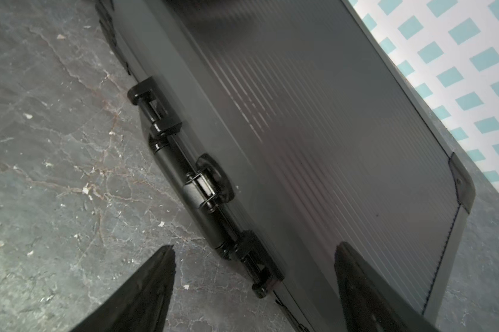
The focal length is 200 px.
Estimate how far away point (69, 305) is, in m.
0.141
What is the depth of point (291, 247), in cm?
11.7
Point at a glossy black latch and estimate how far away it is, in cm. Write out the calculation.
Pixel: (202, 185)
Edge pixels: (137, 84), (269, 291)
Span in the image = √((269 − 137)² + (291 − 84)²) = 246 px
Physical span ≈ 15.6 cm
Distance from the camera = focal length × physical span / span in the image = 200 × 15.6 / 246 = 12.7 cm
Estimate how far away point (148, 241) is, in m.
0.168
